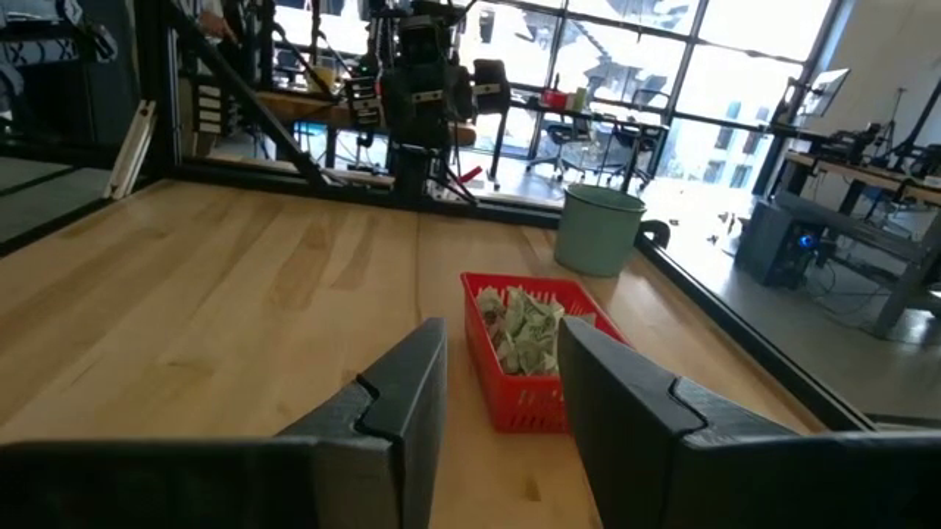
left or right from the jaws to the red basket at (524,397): right
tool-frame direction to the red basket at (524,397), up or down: down
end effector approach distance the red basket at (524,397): 6.4 in
